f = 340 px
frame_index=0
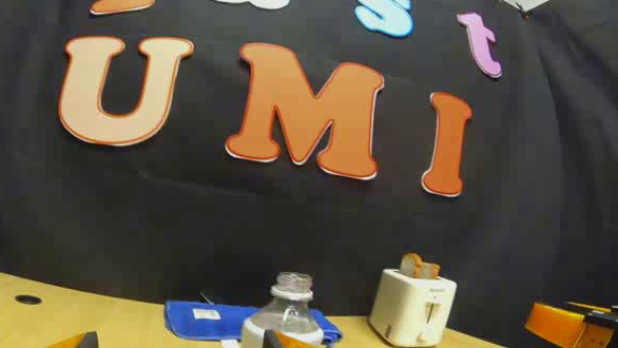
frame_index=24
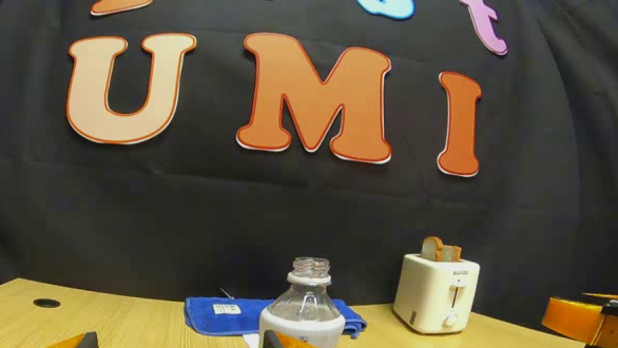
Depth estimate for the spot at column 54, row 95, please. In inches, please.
23.2in
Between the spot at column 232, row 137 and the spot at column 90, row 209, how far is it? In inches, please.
13.9in
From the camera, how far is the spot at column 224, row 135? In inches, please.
27.5in
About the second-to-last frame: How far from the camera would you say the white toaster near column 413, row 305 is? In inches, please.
23.1in
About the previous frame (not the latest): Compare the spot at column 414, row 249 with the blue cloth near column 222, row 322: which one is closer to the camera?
the blue cloth near column 222, row 322
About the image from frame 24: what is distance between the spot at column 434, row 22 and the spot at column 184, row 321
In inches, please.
44.6in
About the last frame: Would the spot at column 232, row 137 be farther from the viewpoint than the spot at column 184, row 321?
yes
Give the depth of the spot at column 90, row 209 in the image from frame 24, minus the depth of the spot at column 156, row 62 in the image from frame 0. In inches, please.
-3.7in
